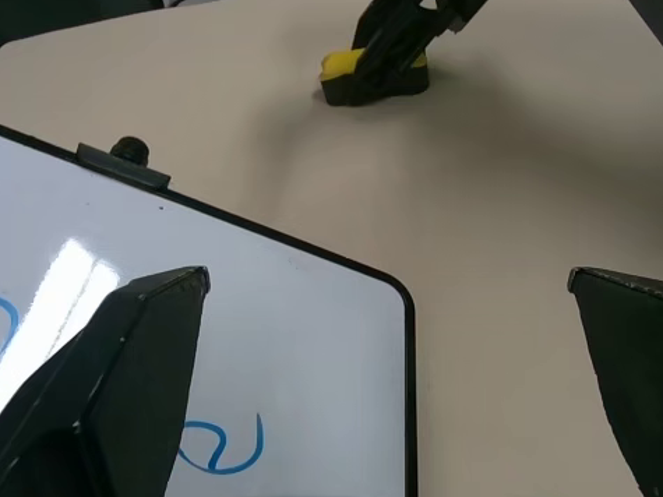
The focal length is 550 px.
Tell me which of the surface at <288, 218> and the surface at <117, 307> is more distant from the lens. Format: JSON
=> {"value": "surface at <288, 218>"}
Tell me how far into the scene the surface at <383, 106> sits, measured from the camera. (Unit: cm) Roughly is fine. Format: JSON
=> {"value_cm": 34}
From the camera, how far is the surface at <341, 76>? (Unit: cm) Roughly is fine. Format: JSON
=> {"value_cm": 34}
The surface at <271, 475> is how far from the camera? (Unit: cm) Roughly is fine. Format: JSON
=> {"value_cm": 16}
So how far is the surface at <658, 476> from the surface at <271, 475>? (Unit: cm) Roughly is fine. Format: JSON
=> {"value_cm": 11}
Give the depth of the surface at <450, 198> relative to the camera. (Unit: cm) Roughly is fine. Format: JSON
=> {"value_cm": 27}
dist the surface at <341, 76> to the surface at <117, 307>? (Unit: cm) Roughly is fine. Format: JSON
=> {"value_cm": 29}
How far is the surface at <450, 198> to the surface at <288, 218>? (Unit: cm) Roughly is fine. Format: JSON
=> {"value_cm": 8}
